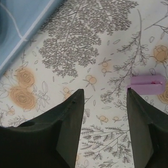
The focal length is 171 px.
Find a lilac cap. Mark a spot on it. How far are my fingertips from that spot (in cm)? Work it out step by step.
Where the fingertips would meet: at (105, 93), depth: about 14.9 cm
Lilac cap: at (146, 84), depth: about 19.4 cm
Forward = object depth - fingertip depth = 19.4 - 14.9 = 4.5 cm
Right of the fingertips: about 4.7 cm
Down from the fingertips: about -0.4 cm
Total distance = sqrt(forward^2 + right^2 + down^2) = sqrt(4.5^2 + 4.7^2 + (-0.4)^2) = 6.5 cm
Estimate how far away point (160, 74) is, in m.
0.205
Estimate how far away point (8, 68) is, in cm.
23.9
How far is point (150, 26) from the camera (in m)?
0.180
